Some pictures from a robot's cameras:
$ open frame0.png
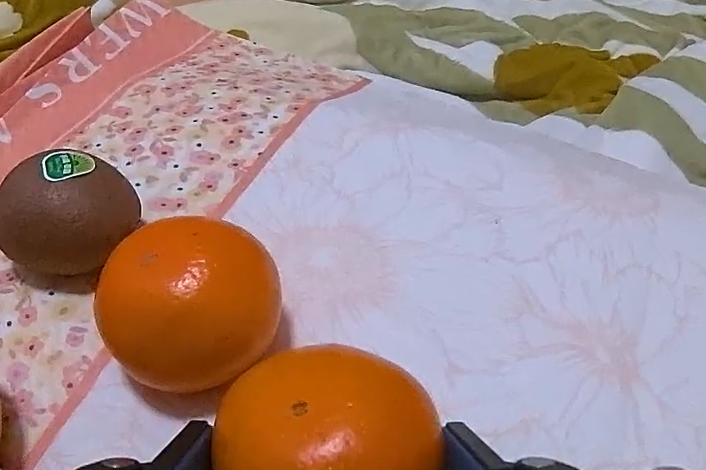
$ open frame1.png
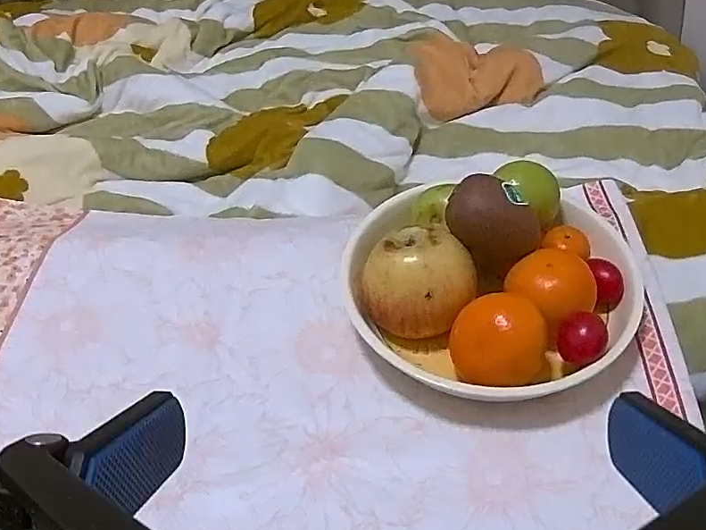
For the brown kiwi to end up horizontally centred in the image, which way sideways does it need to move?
left
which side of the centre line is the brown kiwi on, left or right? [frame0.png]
left
